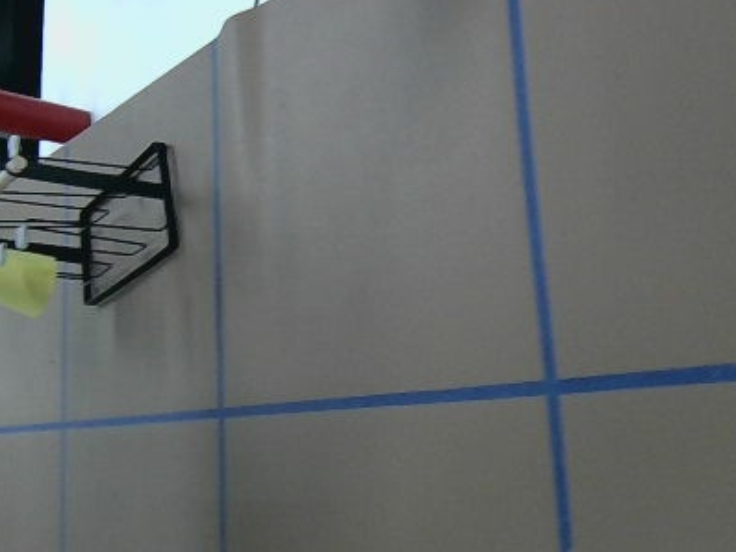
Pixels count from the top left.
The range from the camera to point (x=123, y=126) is 42 in.
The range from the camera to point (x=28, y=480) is 48 in.
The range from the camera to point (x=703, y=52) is 19 in.
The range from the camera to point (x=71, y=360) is 45 in.
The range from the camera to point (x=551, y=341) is 22 in.
